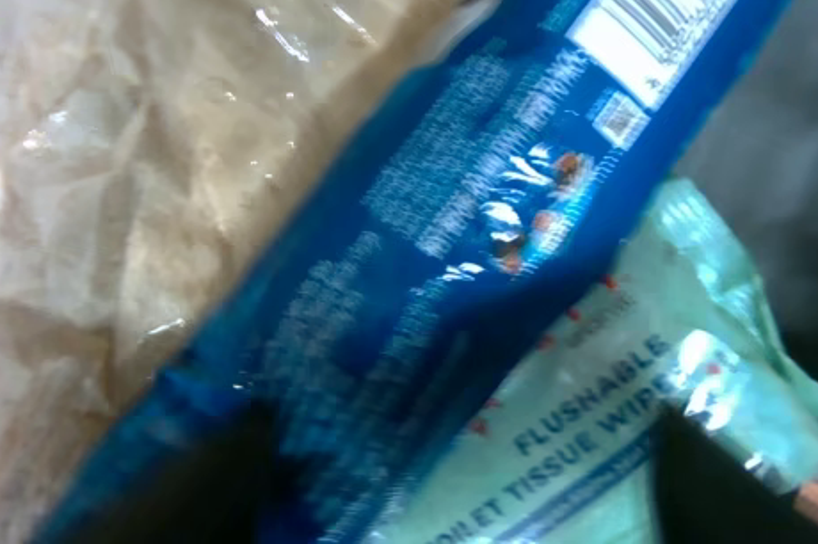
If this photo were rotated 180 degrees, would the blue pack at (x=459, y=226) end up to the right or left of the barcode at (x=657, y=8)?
right

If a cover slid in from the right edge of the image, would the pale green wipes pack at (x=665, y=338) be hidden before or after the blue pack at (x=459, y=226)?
before

